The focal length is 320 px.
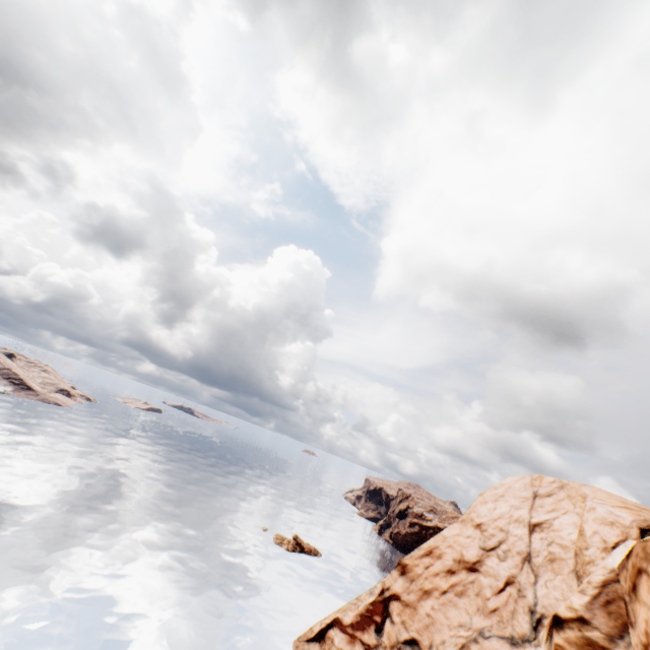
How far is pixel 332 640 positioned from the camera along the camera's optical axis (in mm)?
36031

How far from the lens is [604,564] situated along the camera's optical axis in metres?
16.5

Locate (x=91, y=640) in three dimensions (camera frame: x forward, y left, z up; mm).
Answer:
(28656, 20552, -27806)

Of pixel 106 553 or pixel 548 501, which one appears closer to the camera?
pixel 548 501

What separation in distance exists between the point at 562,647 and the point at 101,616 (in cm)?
3919

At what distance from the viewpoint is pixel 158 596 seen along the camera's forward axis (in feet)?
123

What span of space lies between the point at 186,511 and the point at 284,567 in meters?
22.8

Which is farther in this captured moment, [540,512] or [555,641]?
[540,512]

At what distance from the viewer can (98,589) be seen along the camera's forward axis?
115 feet

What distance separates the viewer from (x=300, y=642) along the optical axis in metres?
37.2

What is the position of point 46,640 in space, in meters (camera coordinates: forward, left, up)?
(27.09, 23.24, -26.29)

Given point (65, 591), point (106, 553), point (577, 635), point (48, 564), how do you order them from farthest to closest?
point (106, 553)
point (48, 564)
point (65, 591)
point (577, 635)

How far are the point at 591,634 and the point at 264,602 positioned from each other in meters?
43.1

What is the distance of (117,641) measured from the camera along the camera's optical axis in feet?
96.8

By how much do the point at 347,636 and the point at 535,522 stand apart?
24.6 metres

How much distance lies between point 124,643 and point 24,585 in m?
11.9

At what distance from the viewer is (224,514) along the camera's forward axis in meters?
70.8

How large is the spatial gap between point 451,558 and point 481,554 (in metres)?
3.91

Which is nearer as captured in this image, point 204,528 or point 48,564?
point 48,564

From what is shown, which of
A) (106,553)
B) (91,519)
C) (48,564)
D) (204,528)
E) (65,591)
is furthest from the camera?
(204,528)

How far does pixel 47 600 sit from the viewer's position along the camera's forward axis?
31016 mm

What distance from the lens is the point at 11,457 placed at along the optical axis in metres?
59.8

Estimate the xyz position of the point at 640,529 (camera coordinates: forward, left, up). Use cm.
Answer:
(2539, -2464, -1599)
